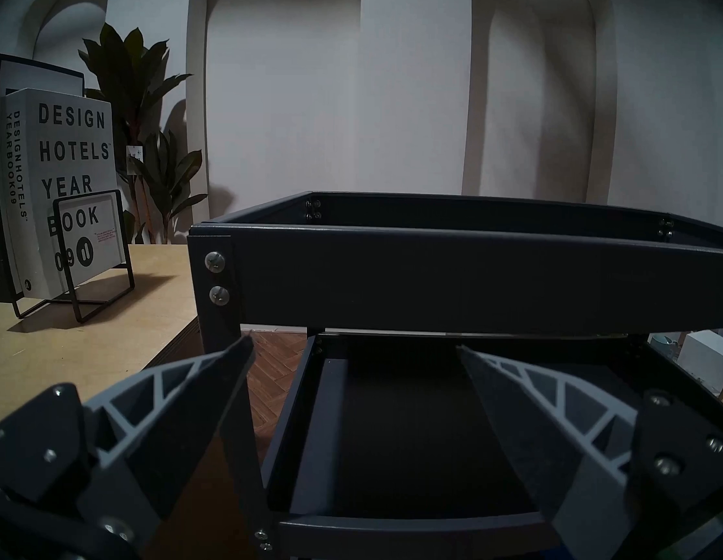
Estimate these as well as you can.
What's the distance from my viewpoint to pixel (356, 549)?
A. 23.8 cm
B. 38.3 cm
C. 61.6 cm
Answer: A
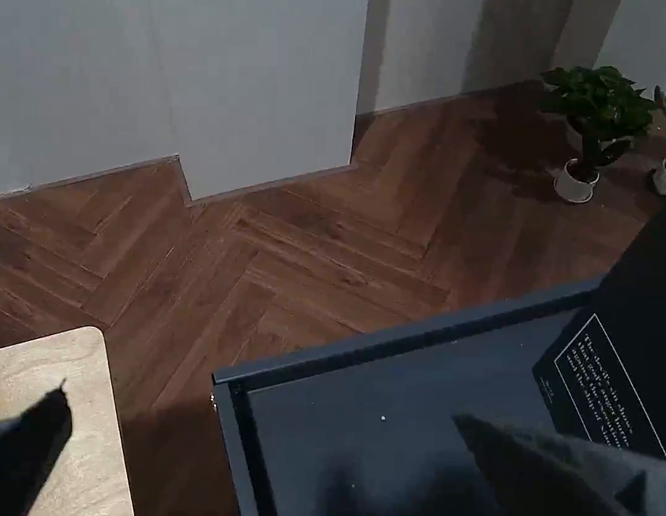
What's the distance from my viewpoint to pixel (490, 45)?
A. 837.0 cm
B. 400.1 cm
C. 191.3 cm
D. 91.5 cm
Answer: C
